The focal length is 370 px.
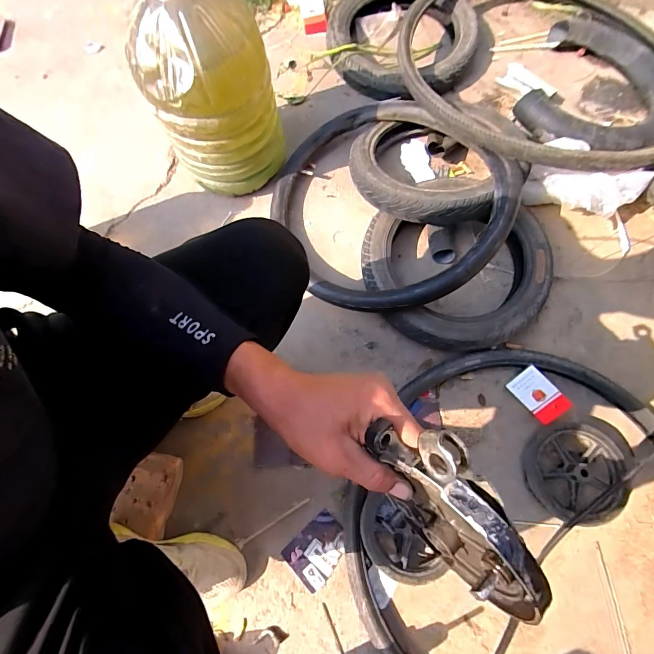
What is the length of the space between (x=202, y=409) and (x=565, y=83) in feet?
3.711

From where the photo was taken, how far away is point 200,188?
820mm

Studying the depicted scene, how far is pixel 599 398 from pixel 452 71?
2.488 feet

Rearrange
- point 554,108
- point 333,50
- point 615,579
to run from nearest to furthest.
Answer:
point 615,579, point 554,108, point 333,50

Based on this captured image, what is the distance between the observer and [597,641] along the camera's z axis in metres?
0.569

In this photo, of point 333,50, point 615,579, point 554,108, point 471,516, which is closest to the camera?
point 471,516

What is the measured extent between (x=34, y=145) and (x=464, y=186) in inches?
25.20

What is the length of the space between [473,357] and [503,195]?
28.6cm

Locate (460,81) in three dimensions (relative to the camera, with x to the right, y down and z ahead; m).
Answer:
(0.347, -0.637, 0.966)

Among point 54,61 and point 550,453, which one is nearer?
point 550,453

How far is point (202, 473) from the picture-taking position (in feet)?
2.175

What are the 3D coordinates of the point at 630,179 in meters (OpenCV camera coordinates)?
(0.566, -0.275, 0.694)

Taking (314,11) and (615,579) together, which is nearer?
(615,579)

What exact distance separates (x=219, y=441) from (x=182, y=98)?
568mm

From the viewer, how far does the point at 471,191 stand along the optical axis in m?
0.665

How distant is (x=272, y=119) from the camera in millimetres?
713

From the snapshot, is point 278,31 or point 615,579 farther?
point 278,31

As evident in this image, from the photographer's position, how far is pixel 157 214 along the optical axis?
82.1 centimetres

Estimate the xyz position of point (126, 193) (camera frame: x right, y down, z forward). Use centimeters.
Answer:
(-45.1, -30.1, 83.9)

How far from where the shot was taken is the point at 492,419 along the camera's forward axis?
67.1cm

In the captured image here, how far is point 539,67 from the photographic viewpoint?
0.929 m

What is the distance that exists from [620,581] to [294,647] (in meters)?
0.524

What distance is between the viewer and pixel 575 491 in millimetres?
603
